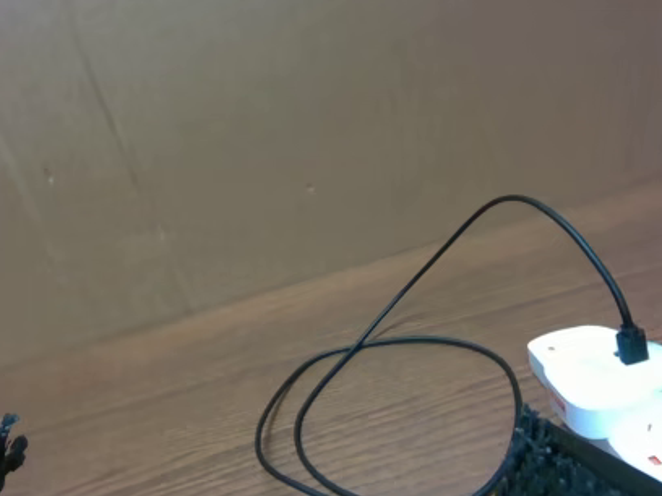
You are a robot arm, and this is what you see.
- So how far away from us is the spot at pixel <57, 384> in this picture?
Options: 0.593 m | 0.332 m
- 0.593 m
- Has the spot at pixel <138, 162> got more than 1.3 m of space between it and the camera?
Options: Yes | No
- No
- From where this photo was taken, how far away is the spot at pixel <73, 161>?
Options: 0.313 m | 0.585 m
- 0.585 m
- Depth of the spot at pixel <146, 62> from the viewer?
Options: 0.361 m | 0.846 m | 0.553 m
- 0.553 m
- What depth does the camera see the spot at pixel <597, 221> at?
Options: 0.291 m | 0.140 m | 1.260 m | 0.606 m
- 0.606 m
- Okay, how far behind the spot at pixel <471, 359> does the spot at pixel <630, 195> sit?
Options: 0.179 m | 0.128 m
- 0.179 m
